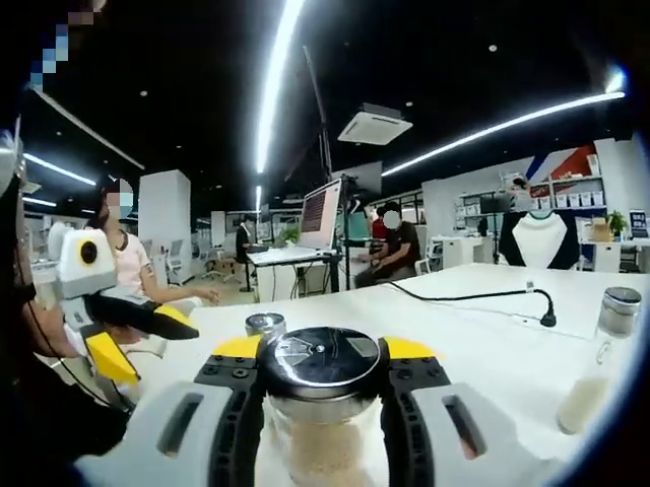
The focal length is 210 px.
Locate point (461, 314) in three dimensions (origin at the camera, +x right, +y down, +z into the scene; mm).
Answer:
(293, 150, 364)

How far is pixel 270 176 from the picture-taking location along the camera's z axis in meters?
5.417

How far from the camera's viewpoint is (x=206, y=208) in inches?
207.11

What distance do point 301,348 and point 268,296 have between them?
7.058 feet

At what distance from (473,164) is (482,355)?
585.7cm

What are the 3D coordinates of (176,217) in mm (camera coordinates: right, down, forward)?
(-3238, -560, 3936)

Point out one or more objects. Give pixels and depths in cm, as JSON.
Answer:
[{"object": "lid", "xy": [323, 362], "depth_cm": 7.9}]

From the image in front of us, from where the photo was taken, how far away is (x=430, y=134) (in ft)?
10.869

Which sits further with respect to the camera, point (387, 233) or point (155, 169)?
point (155, 169)

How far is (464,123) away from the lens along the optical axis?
2.720 metres

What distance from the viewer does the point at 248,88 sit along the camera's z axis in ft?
6.747

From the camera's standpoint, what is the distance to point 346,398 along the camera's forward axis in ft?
0.220

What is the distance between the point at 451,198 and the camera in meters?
4.845

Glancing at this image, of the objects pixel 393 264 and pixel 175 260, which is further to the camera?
pixel 175 260

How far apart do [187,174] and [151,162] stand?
1.141m

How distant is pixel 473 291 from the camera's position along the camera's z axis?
485 mm

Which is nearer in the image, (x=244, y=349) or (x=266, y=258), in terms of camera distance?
(x=244, y=349)

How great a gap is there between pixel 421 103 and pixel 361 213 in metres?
2.136
